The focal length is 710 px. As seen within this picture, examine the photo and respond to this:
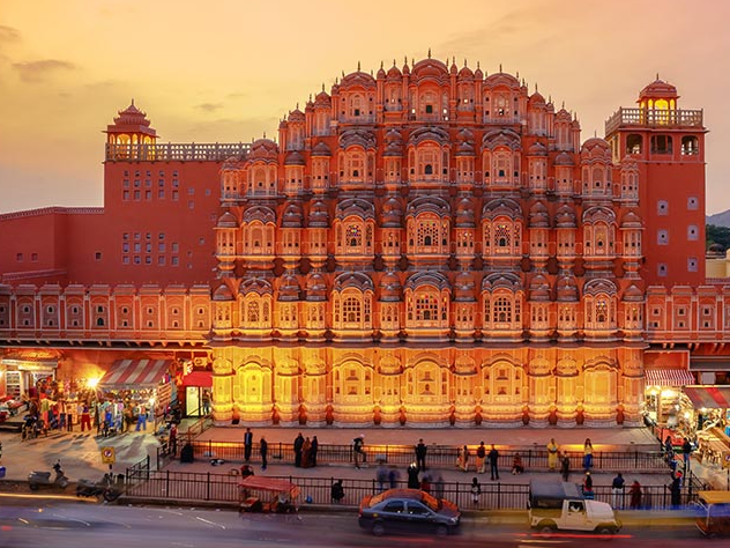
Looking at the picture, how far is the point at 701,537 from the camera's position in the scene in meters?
24.0

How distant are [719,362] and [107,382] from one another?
33483mm

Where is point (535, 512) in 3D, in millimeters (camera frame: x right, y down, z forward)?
(6143, 8588, 25147)

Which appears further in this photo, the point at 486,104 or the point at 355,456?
the point at 486,104

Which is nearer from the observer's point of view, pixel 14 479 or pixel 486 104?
pixel 14 479

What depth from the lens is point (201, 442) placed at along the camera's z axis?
35688mm

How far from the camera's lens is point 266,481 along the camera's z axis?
92.7 feet

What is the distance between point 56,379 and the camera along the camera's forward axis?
43039 mm

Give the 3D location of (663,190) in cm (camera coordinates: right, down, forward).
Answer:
(1917, -540, 4419)

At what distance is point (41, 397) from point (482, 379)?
83.8ft

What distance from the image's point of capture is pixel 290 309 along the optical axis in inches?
1558

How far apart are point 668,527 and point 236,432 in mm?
21861

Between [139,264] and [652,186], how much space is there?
34.7 m

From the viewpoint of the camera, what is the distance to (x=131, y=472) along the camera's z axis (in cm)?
3219

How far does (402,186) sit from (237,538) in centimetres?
2178

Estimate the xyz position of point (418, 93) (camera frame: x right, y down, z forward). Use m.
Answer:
(3.14, -10.43, 41.00)

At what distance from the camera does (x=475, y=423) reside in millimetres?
38375

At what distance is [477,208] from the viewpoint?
39964mm

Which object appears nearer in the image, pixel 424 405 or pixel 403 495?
pixel 403 495

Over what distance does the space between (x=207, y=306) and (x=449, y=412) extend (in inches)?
592

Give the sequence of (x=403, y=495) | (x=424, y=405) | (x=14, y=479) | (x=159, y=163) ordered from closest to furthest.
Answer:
(x=403, y=495), (x=14, y=479), (x=424, y=405), (x=159, y=163)

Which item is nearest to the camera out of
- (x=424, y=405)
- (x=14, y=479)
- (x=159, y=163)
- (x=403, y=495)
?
(x=403, y=495)

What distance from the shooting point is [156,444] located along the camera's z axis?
36992 millimetres
